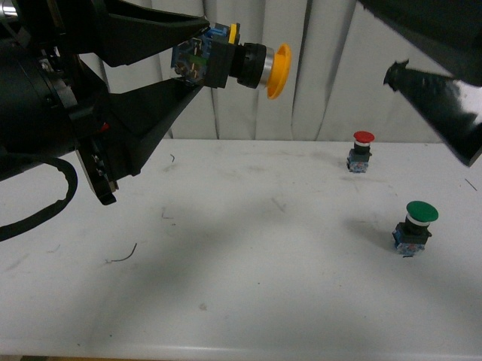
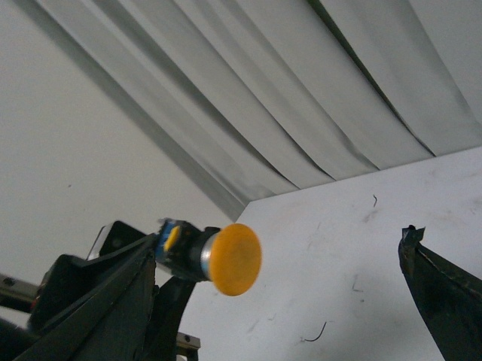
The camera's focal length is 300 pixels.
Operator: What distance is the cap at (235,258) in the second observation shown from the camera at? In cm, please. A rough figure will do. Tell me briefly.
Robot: About 16cm from the camera.
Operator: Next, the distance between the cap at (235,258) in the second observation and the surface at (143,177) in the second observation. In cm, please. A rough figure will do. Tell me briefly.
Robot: Approximately 75cm.
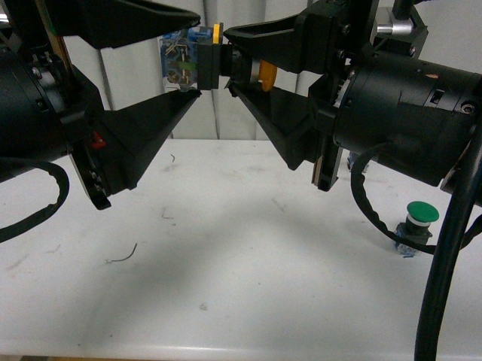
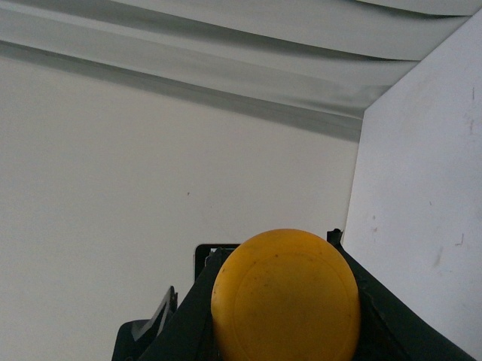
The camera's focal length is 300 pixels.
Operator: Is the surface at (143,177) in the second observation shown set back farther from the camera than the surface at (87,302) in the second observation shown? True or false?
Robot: True
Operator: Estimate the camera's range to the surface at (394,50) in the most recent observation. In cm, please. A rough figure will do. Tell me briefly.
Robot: Depth: 54cm.
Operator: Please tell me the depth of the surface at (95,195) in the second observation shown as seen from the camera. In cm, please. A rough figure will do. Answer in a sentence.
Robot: It's roughly 79cm from the lens.
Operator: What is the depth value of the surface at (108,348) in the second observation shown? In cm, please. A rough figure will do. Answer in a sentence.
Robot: The depth is 7cm.
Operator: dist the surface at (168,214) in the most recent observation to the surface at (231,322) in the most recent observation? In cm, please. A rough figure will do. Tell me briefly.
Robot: ~75cm
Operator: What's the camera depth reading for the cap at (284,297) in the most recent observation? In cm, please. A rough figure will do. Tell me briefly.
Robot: Around 7cm.
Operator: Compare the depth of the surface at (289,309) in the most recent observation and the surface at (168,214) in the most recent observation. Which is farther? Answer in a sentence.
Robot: The surface at (168,214) in the most recent observation, it's more distant.
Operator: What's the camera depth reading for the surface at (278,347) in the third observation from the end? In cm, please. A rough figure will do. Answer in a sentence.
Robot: I'd say 47cm.
